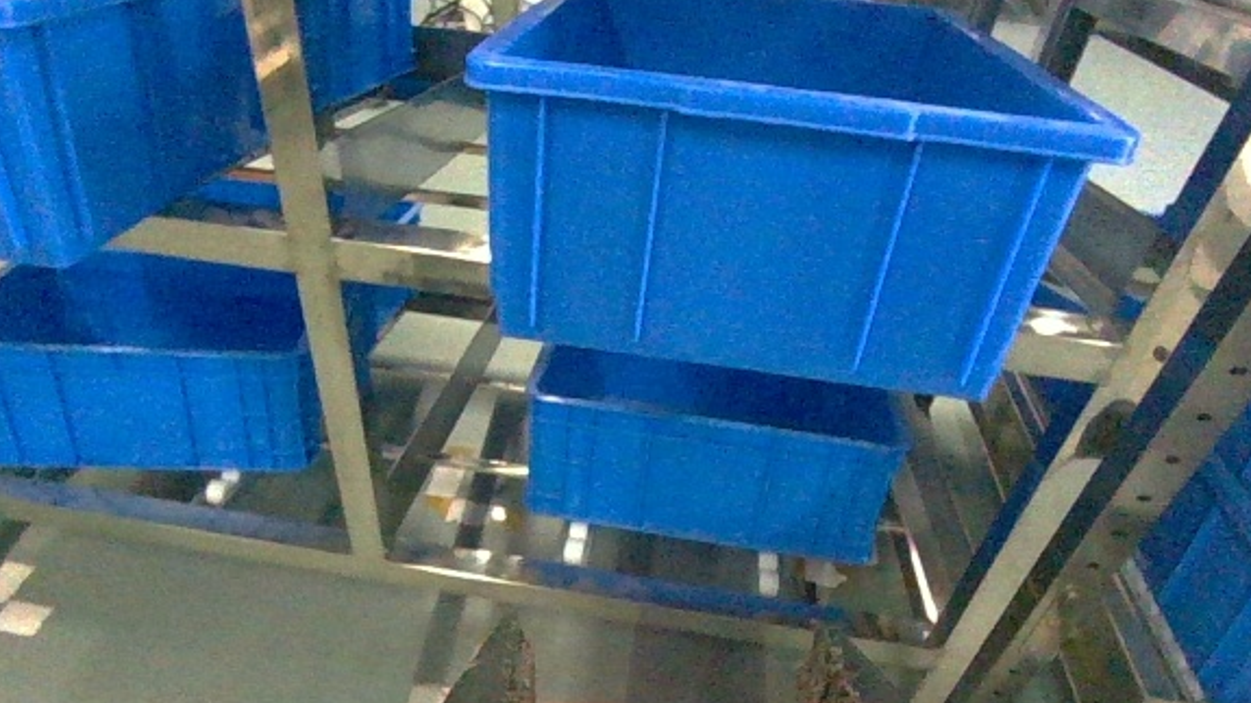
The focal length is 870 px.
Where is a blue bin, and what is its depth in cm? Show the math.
Pixel: (823, 190)
Edge pixels: (490, 142), (1063, 219)
Size in pixels = √((1063 − 490)² + (219 − 142)²) = 578 px
Real size ≈ 31.8 cm
Depth = focal length × real size ÷ size in pixels = 870 × 31.8 ÷ 578 = 47.9 cm
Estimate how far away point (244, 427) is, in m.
1.04
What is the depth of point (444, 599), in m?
1.27
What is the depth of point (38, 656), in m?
1.17
